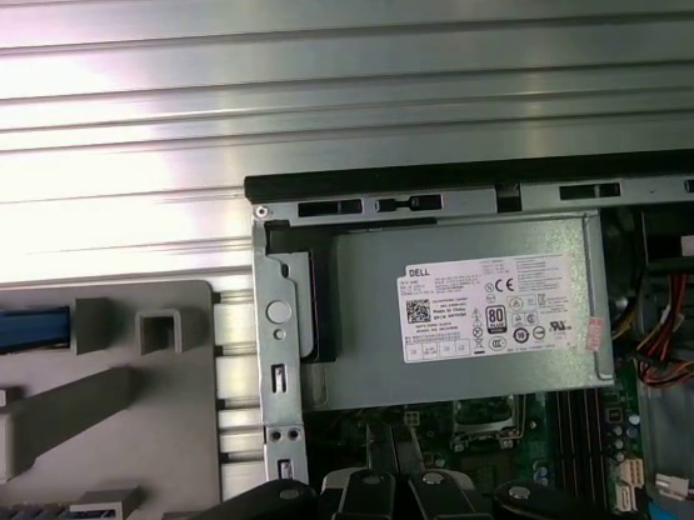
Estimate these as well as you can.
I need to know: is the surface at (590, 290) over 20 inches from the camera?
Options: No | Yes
No
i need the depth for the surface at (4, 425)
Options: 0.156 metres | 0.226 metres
0.226 metres
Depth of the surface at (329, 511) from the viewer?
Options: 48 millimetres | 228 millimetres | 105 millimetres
105 millimetres
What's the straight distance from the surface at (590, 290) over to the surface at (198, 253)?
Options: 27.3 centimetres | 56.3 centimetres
27.3 centimetres
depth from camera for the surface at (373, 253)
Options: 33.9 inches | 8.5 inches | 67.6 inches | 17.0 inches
8.5 inches
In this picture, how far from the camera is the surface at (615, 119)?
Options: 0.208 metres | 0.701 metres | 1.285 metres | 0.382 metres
0.382 metres
